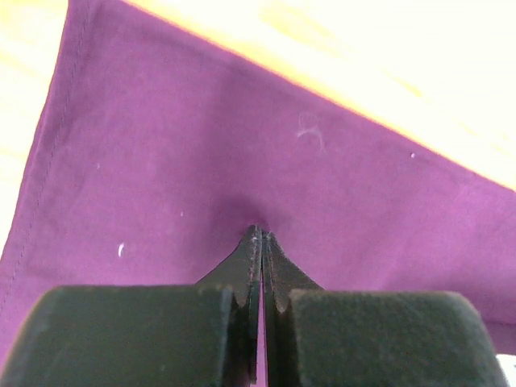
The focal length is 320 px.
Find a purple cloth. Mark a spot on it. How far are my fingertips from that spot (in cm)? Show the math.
Where the fingertips would meet: at (261, 235), depth: about 14.9 cm
Purple cloth: at (171, 145), depth: about 13.4 cm
Forward = object depth - fingertip depth = 13.4 - 14.9 = -1.5 cm
Right of the fingertips: about -3.8 cm
Down from the fingertips: about -4.0 cm
Distance = sqrt(forward^2 + right^2 + down^2) = sqrt((-1.5)^2 + (-3.8)^2 + (-4.0)^2) = 5.7 cm
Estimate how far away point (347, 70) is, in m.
0.14
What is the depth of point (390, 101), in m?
0.15
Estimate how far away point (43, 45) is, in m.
0.12
